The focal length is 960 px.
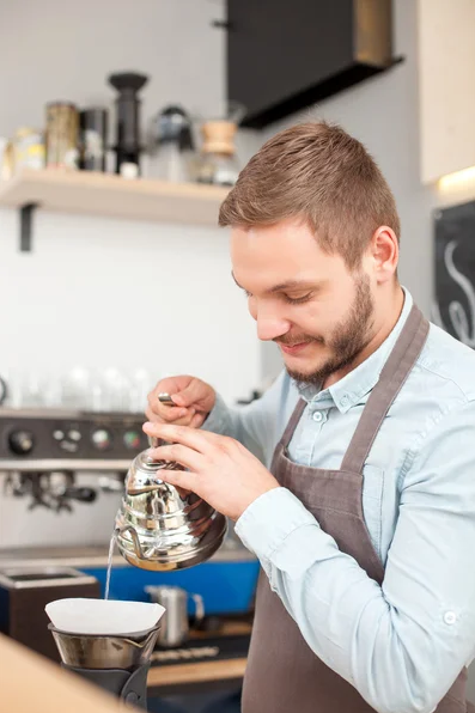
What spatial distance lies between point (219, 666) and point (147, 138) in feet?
5.88

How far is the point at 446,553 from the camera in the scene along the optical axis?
3.80 ft

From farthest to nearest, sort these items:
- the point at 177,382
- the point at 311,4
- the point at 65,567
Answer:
the point at 311,4
the point at 65,567
the point at 177,382

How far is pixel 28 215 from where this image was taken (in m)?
3.18

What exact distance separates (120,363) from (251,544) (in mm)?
2128

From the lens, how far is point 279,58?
10.5 ft

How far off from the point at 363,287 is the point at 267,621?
1.78 feet

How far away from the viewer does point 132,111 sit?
320cm

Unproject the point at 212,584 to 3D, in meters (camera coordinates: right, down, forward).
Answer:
(-0.07, 0.67, 2.82)

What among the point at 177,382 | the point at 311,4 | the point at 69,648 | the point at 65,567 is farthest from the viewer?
the point at 311,4

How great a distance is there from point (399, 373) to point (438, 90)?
57.7 inches

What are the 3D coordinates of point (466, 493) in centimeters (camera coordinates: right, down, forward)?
(28, 17, 118)

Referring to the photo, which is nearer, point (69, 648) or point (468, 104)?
point (69, 648)

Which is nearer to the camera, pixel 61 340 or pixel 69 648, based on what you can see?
pixel 69 648

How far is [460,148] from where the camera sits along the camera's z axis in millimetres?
2551

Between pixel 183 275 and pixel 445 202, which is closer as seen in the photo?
pixel 445 202

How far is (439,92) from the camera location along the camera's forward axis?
2.59m

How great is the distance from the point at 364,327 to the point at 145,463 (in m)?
0.38

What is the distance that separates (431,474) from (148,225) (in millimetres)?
2357

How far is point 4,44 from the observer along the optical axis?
3.21 m

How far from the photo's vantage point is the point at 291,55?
3138 millimetres

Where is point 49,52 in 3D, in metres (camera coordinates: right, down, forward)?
(-0.64, -1.04, 3.28)

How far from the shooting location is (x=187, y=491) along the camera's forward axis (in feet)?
4.58
